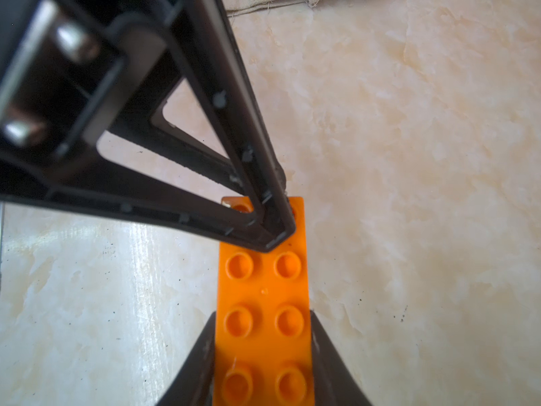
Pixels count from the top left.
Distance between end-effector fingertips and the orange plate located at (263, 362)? 2.3 centimetres
